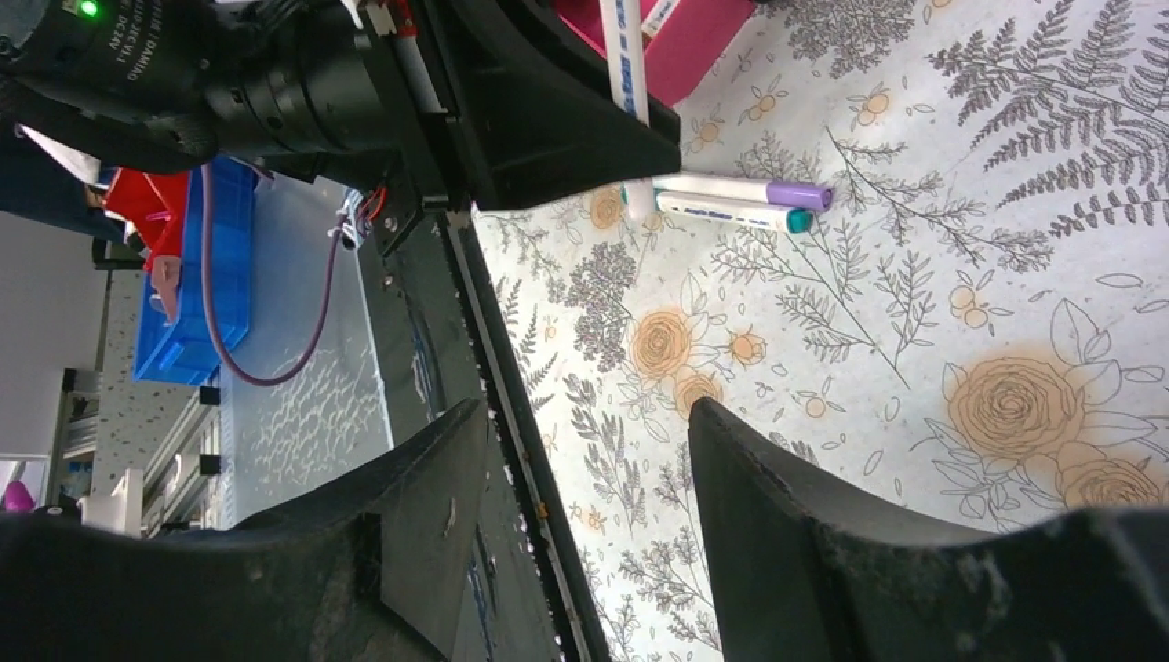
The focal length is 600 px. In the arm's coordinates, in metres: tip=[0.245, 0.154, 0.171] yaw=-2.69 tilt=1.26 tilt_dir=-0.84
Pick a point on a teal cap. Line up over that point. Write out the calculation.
Teal cap: pixel (801, 217)
Spot straight below the gripper: (834, 452)
Gap right in the picture ≈ 0.001 m
Gap up in the picture ≈ 0.115 m
Picture right, in the arm's axes = (cos(yaw), sin(yaw)) = (cos(-2.69), sin(-2.69)) = (-0.900, -0.436)
Picture up, in the arm's axes = (-sin(yaw), cos(yaw)) = (0.436, -0.900)
Move = gap right * picture right + gap up * picture up = 0.001 * (-0.900, -0.436) + 0.115 * (0.436, -0.900) = (0.049, -0.104) m
New position = tip + move = (0.245, 0.154) + (0.049, -0.104) = (0.294, 0.050) m
Length of the move = sqrt(0.049^2 + (-0.104)^2) = 0.115 m
Lined up already (within 0.02 m)? 0.115 >= 0.02, so no
